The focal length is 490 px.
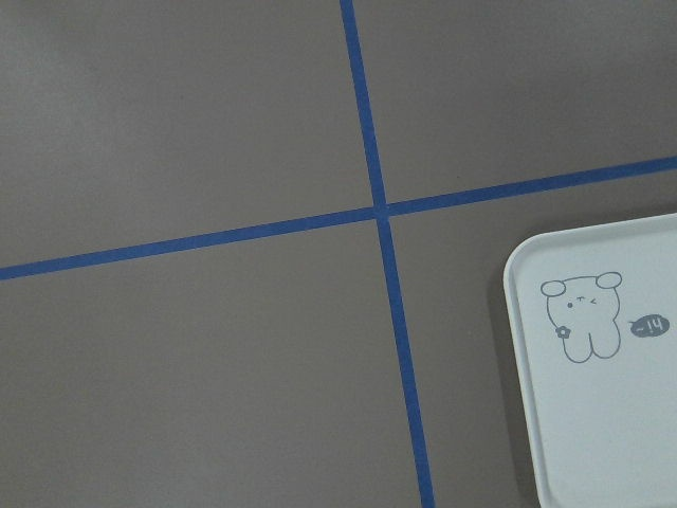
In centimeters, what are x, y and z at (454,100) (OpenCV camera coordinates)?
(9.0, -12.3, 38.5)

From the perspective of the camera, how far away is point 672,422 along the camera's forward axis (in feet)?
1.18

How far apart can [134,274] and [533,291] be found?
311mm

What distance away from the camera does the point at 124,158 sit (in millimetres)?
399

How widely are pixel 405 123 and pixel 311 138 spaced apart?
75 mm

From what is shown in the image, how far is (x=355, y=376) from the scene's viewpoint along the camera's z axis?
379 mm

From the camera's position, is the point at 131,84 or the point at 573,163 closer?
the point at 573,163

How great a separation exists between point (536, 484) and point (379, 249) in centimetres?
20.7

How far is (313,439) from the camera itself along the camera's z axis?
378mm

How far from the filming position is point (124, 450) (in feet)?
1.27

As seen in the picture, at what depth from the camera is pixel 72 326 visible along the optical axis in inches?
15.56

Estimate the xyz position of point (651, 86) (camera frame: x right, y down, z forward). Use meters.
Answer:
(0.240, -0.131, 0.376)

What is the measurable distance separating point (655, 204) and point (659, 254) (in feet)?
0.12

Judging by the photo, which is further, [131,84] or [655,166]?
[131,84]

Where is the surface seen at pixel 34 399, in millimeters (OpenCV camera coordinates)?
(-245, 115, 394)

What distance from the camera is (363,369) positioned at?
0.38 meters

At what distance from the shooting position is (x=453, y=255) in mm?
379

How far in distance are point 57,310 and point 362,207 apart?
0.849ft

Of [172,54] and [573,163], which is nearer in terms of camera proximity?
[573,163]

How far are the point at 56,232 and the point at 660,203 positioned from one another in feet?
1.56

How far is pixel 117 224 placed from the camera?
0.40m
